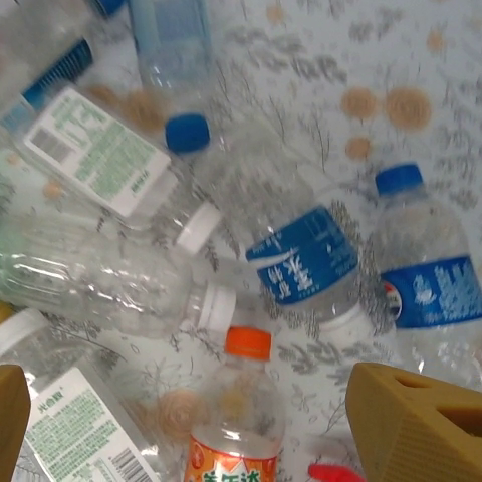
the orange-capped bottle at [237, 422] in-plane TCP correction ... 3 cm to the right, 15 cm down
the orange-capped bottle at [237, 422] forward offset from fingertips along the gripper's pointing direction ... 11 cm
